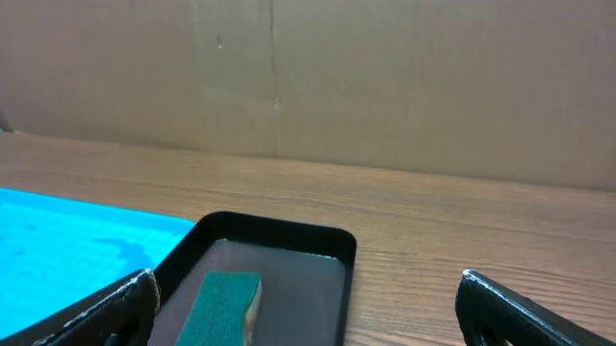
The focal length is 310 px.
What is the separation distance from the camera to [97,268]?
348mm

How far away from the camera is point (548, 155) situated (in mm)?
547

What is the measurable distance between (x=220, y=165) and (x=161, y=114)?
0.621 ft

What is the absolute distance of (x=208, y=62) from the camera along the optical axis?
1.944 feet

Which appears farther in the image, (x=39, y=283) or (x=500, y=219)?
(x=500, y=219)

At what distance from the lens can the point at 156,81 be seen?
63.5 centimetres

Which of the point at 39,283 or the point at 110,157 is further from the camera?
the point at 110,157

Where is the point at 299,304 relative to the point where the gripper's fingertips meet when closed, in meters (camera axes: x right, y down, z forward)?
(-0.005, 0.097, 0.215)

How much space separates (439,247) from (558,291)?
125mm

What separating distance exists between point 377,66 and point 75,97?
2.199 ft

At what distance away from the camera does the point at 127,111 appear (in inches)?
27.06

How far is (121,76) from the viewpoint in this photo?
649mm

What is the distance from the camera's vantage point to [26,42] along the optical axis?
2.195ft

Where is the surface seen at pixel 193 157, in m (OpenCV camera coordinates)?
(-0.233, -0.031, 0.654)

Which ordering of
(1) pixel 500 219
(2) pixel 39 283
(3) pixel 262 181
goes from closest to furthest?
1. (2) pixel 39 283
2. (1) pixel 500 219
3. (3) pixel 262 181

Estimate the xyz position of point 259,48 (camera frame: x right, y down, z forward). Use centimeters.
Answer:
(-8.3, -22.3, 56.2)

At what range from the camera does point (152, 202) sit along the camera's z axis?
48.4 centimetres

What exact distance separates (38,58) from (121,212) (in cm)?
51.5

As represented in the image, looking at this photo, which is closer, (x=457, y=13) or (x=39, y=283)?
(x=39, y=283)

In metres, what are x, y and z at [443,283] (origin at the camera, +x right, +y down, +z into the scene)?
(0.152, 0.123, 0.343)

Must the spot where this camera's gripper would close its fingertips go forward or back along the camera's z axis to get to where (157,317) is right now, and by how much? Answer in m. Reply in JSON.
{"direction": "forward", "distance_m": 0.195}

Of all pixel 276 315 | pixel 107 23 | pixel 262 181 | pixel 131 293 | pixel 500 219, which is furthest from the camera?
pixel 107 23

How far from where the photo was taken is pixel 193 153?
67.0 centimetres

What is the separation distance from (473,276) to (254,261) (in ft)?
1.00

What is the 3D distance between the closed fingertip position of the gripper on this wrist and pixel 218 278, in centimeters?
23.5

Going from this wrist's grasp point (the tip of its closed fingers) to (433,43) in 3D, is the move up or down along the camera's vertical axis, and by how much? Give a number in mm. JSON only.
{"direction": "up", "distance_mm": 243}

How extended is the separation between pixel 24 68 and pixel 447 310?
0.95 metres
